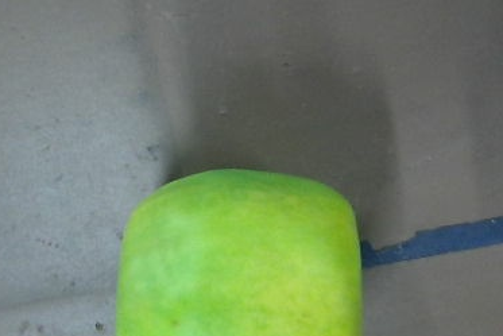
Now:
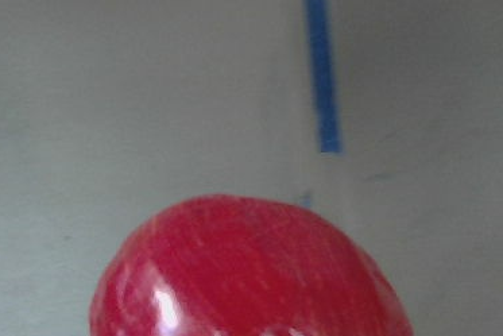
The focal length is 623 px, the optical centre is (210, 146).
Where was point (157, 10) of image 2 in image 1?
out of view
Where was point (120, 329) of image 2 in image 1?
moved
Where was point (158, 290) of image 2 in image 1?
moved
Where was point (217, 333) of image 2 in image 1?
moved
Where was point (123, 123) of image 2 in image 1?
out of view
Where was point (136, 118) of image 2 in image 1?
out of view
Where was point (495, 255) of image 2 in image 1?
out of view
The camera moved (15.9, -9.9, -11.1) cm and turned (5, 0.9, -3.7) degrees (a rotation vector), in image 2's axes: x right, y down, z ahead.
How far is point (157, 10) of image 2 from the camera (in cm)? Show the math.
In image 1: out of view, so can't triangulate
Estimated depth ≈ 28.7 cm
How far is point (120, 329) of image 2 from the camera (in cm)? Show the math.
In image 1: it moved, so can't triangulate
Estimated depth ≈ 13.8 cm
